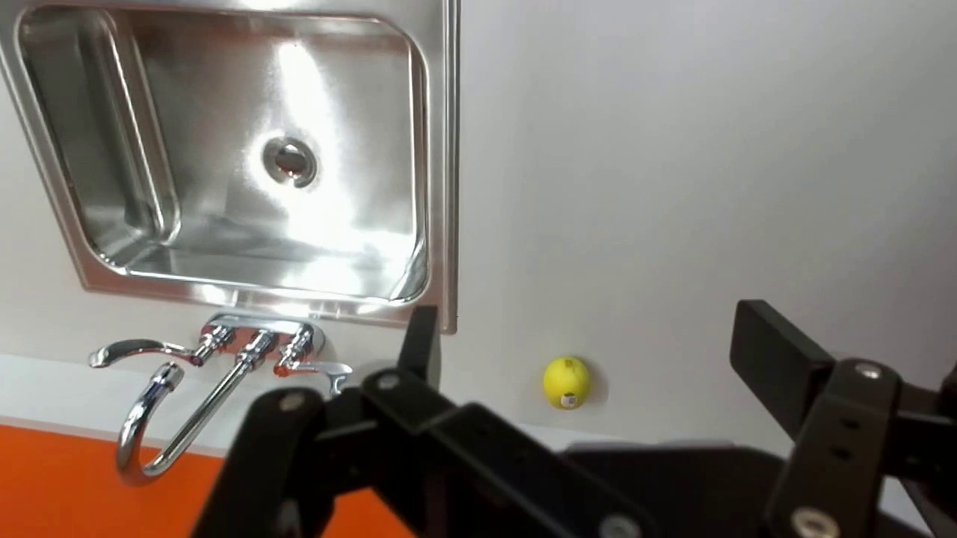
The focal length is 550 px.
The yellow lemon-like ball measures 2 inches across.
